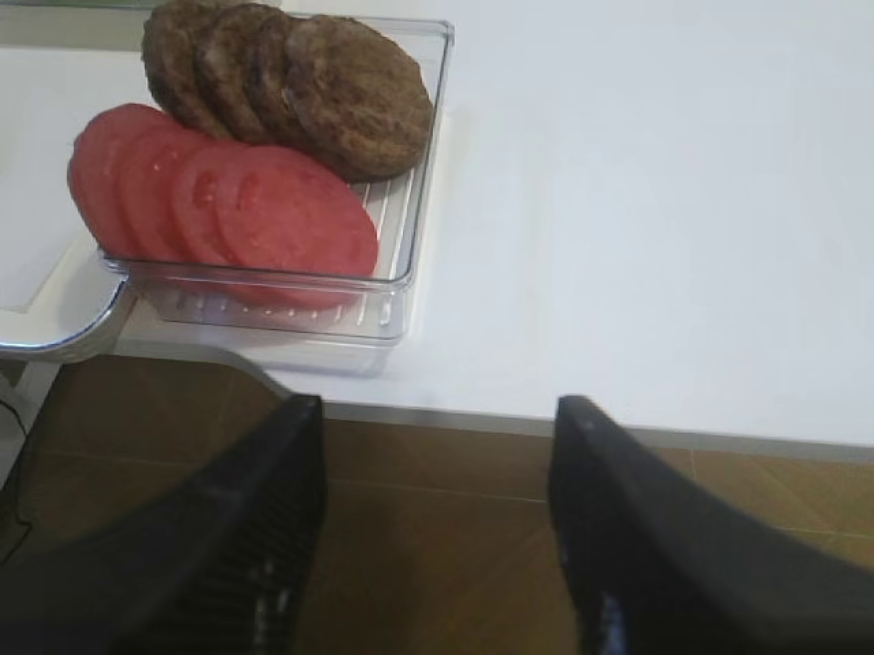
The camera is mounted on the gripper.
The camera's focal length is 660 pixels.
Are you pointing at the tray near (183, 292) closely enough that the miss is under 2 inches?
[1] Yes [2] No
Answer:
[2] No
need to line up on the red tomato slice near (92, 167), how much each way
[1] left 5.6 inches, then up 0.8 inches [2] right 5.6 inches, then up 0.8 inches
Answer:
[1] left 5.6 inches, then up 0.8 inches
How far forward of the tool tip is the tray near (183, 292), along the tool axis?
[1] 7.0 inches [2] 12.1 inches [3] 2.4 inches [4] 4.1 inches
Answer:
[1] 7.0 inches
The red tomato slice near (92, 167): how far in front of the fingers, along the direction the hand points?
[1] 15.0 inches [2] 6.9 inches
Answer:
[2] 6.9 inches
